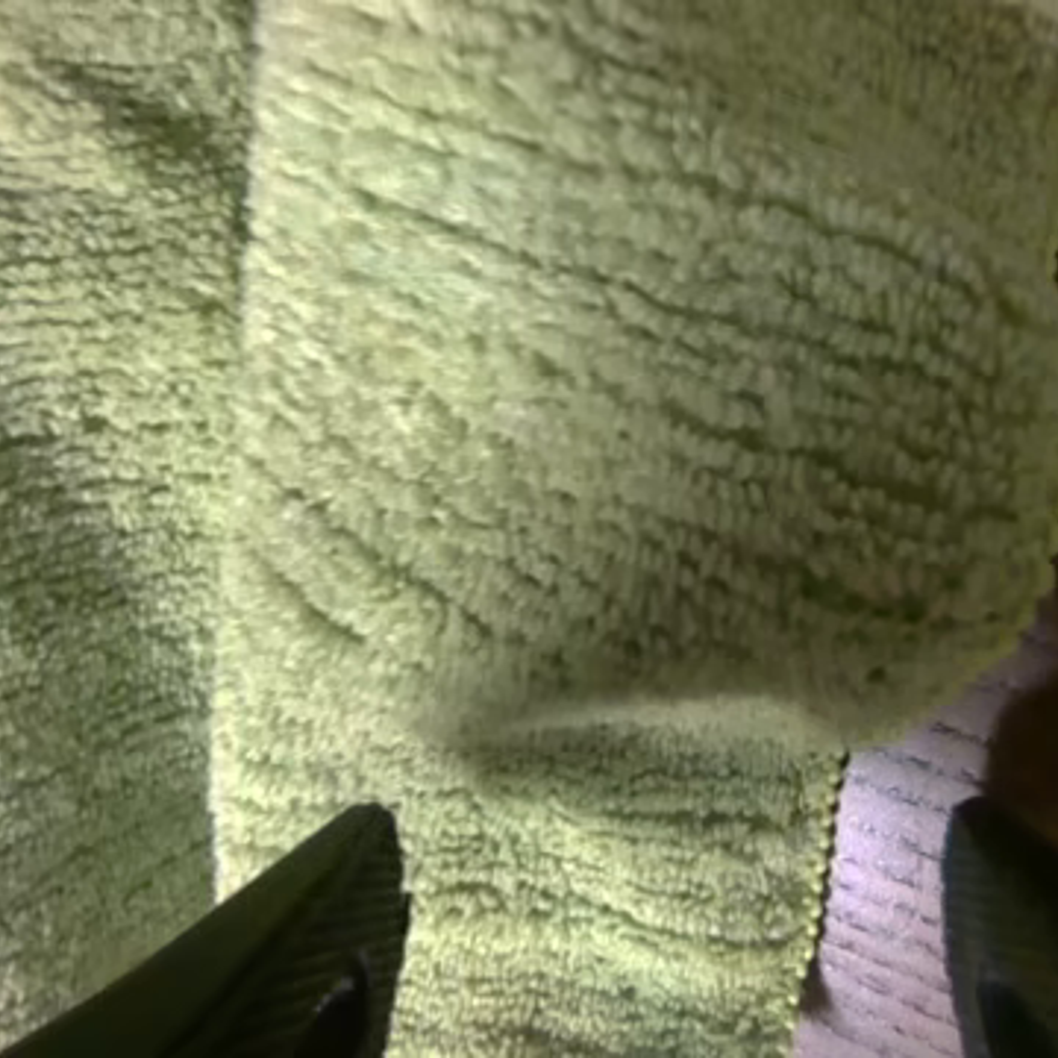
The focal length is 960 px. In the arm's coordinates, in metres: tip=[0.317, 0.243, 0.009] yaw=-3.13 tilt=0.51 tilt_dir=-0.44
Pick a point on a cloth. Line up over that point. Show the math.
Cloth: at (483, 430)
Spot straight below the gripper: (688, 842)
Error right in the image ≈ -0.007 m
Error up in the image ≈ 0.046 m
Image right, in the arm's axes = (cos(yaw), sin(yaw)) = (cos(-3.13), sin(-3.13)) = (-1.000, -0.012)
Image up, in the arm's axes = (-sin(yaw), cos(yaw)) = (0.012, -1.000)
Move = error right * image right + error up * image up = -0.007 * (-1.000, -0.012) + 0.046 * (0.012, -1.000) = (0.008, -0.046) m
Target = tip + move = (0.317, 0.243) + (0.008, -0.046) = (0.325, 0.197) m
Length of the move = sqrt(0.008^2 + (-0.046)^2) = 0.047 m
Lined up before moving (within 0.02 m)? 0.047 >= 0.02, so no
